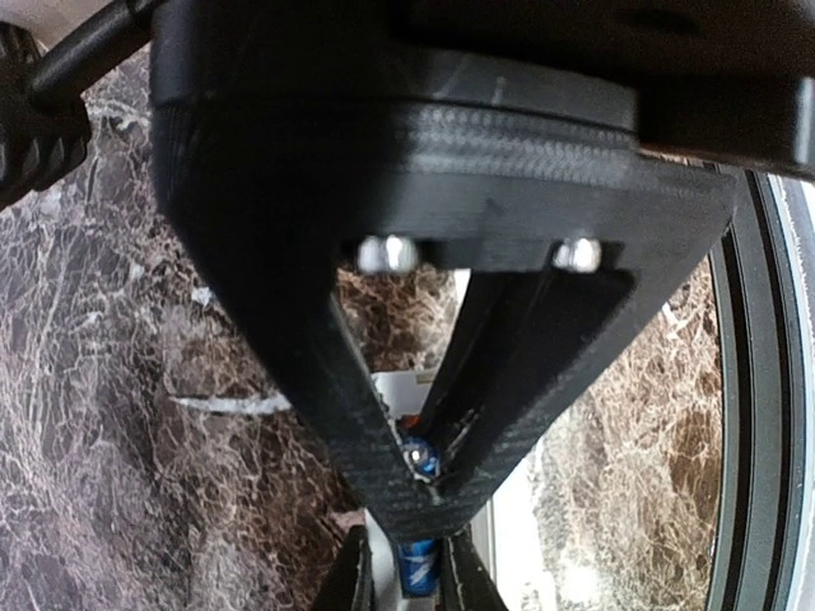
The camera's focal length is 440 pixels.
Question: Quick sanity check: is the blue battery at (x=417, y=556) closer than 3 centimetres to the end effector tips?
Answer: yes

